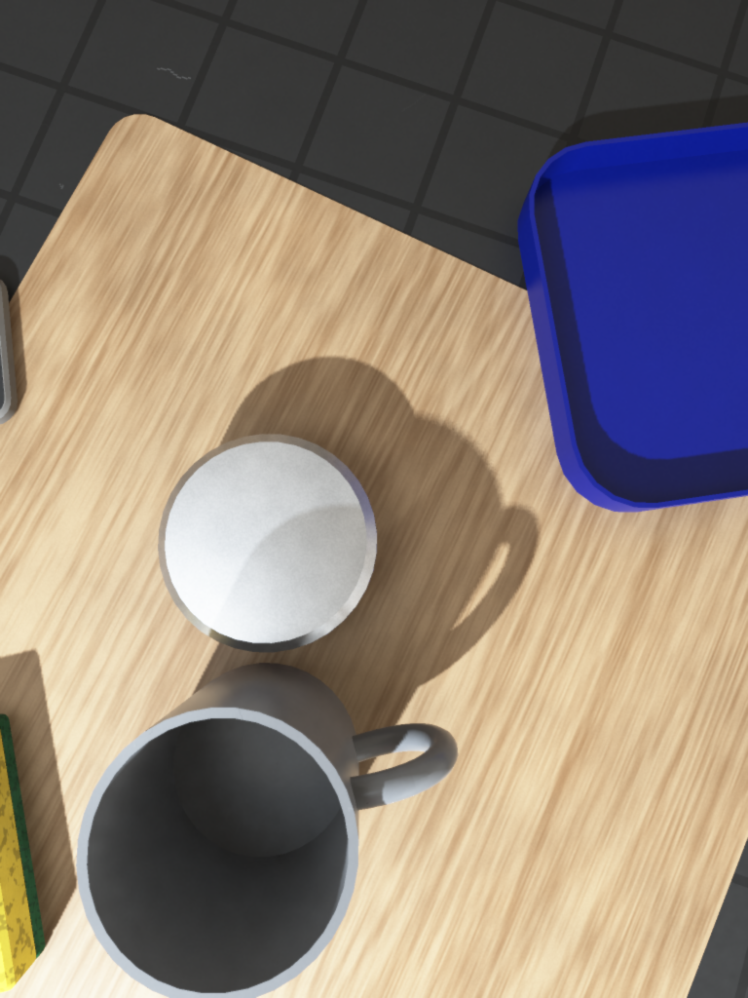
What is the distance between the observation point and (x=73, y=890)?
25.0 cm

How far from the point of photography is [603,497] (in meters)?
0.258

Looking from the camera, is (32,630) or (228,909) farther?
(32,630)

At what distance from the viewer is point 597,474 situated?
272 millimetres

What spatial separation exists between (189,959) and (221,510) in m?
0.143

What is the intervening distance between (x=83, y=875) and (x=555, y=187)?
0.324 meters

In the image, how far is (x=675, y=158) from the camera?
0.950ft

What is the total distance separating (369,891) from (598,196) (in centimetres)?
32.5

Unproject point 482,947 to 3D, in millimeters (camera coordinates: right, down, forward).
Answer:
(45, 185, 251)

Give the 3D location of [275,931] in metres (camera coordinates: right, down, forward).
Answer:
(-0.031, 0.138, 0.194)

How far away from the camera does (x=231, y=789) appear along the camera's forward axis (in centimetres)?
25.2

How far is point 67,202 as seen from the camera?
284 mm

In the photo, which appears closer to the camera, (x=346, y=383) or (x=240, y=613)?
(x=240, y=613)

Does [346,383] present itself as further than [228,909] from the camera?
Yes

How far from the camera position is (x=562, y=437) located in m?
0.265

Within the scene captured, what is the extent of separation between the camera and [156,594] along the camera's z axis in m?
0.264

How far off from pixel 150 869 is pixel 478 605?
157mm
